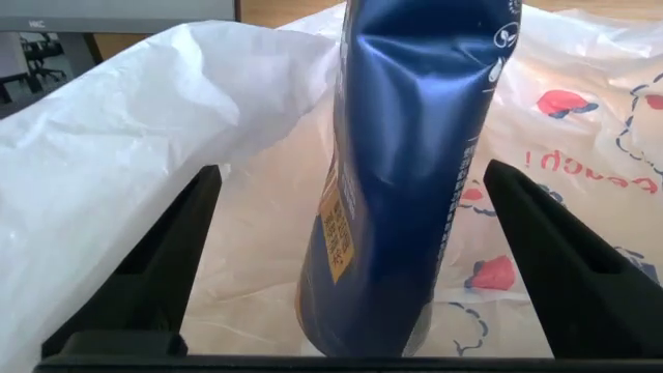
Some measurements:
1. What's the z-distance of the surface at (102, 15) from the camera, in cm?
35.8
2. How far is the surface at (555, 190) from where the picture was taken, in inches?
7.4
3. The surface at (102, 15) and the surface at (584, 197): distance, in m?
0.460
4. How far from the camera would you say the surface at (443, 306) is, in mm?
199
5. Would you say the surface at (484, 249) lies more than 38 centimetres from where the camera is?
no
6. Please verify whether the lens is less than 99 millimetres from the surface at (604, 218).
no
